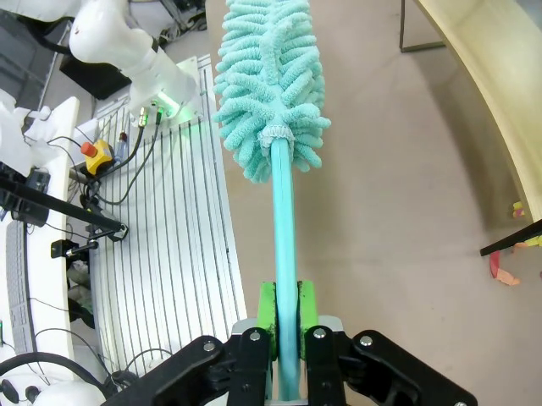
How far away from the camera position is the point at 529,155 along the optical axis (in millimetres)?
246

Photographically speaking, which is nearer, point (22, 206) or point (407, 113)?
point (407, 113)

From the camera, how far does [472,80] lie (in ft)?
0.96

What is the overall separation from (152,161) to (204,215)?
0.775 ft

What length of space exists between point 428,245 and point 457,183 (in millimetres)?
111

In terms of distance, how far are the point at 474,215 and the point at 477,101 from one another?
0.21 meters

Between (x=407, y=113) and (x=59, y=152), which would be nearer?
(x=407, y=113)

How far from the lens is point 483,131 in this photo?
1.368 ft

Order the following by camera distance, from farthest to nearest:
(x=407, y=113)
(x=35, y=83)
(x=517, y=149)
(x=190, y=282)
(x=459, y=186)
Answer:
(x=35, y=83) > (x=190, y=282) > (x=407, y=113) > (x=459, y=186) > (x=517, y=149)

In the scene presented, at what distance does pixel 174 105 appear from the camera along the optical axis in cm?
74.8

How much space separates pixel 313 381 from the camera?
8.3cm

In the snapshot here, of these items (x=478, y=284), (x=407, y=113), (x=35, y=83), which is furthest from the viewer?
(x=35, y=83)

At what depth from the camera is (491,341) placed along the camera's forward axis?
13.22 inches

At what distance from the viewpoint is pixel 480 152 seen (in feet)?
1.35

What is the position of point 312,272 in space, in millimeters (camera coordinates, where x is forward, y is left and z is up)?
(446, -65, -94)

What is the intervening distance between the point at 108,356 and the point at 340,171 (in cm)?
71.9

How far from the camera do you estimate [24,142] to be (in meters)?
0.67

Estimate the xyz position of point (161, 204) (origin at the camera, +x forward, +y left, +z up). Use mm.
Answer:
(727, 267, 13)

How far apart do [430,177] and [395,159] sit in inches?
2.47

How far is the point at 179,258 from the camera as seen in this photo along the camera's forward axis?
2.202 feet

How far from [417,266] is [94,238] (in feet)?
2.23

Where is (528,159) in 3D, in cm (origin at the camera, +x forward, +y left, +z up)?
(24.7, -28.5, 5.5)
